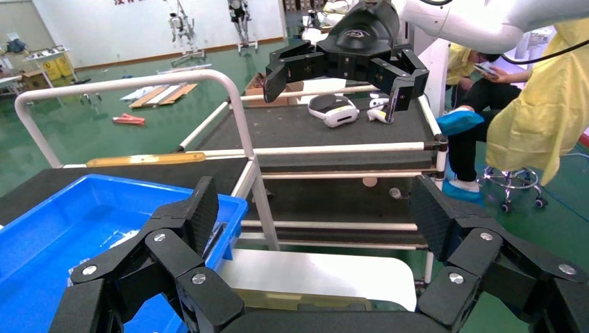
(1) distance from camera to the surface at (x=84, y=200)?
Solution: 23.5 inches.
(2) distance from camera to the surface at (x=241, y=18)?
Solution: 205.5 inches.
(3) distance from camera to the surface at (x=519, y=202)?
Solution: 68.7 inches.
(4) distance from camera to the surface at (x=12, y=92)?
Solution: 185.5 inches.
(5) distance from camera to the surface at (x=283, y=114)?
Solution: 63.1 inches.
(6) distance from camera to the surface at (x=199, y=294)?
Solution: 3.2 inches.
